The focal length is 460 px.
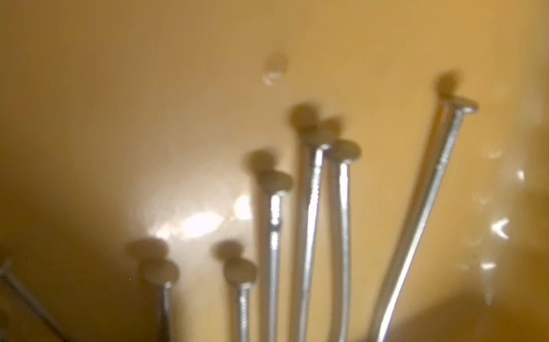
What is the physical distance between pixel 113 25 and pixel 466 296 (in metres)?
0.117

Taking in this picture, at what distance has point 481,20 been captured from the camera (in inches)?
4.00

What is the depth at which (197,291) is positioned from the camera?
3.77 inches

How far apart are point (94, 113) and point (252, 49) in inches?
1.12

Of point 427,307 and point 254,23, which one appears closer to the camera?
point 254,23

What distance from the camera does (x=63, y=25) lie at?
6.1 cm

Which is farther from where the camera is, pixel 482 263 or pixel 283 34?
pixel 482 263

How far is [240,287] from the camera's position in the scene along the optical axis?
99 millimetres

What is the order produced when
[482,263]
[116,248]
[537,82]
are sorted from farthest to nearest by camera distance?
1. [482,263]
2. [537,82]
3. [116,248]

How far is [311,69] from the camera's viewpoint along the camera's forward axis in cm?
8.6

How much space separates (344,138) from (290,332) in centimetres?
4.5

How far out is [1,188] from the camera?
0.218ft

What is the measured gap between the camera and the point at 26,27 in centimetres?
5.8

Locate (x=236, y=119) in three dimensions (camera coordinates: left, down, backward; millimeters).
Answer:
(7, -9, -83)

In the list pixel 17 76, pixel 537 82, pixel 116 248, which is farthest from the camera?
pixel 537 82

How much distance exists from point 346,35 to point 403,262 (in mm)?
57

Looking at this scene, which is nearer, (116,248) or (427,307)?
(116,248)

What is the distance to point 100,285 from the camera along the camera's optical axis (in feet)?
0.275

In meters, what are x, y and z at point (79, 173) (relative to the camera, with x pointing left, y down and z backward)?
(0.032, 0.001, -0.072)

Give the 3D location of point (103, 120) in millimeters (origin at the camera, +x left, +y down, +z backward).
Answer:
(27, -7, -70)

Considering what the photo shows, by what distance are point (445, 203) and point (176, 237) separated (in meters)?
0.066

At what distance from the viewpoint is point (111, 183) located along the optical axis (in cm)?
7.6

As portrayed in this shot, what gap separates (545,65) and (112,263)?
100 millimetres
